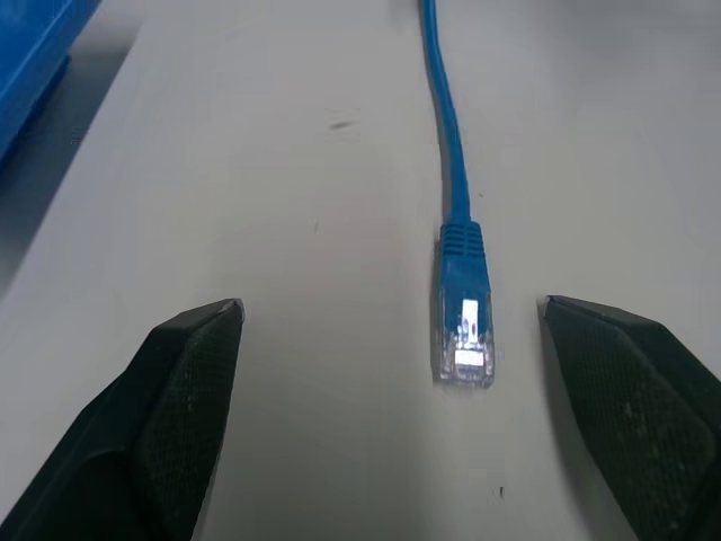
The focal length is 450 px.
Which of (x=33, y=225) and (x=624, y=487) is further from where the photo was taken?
(x=33, y=225)

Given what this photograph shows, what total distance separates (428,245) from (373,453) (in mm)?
51

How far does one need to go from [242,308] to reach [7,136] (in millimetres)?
73

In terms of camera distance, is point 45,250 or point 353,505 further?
point 45,250

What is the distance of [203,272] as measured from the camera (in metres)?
0.110

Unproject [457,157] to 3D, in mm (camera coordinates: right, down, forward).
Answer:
(26, -31, 121)

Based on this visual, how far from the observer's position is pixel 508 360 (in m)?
0.097

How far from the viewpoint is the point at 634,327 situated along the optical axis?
73 mm

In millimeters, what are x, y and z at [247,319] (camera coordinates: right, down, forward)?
(-26, 11, 103)

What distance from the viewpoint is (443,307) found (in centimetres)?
9.7

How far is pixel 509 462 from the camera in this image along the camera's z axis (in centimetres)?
8.6

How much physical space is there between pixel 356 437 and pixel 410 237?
0.050 metres

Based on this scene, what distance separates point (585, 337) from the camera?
8.1 centimetres

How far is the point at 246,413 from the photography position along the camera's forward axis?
9.2 cm

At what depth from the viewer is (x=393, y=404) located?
3.64 inches

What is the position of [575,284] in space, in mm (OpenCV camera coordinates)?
(51, 3, 105)

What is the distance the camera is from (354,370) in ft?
0.316

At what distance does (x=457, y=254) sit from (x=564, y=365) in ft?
0.108

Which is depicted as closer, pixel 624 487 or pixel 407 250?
pixel 624 487
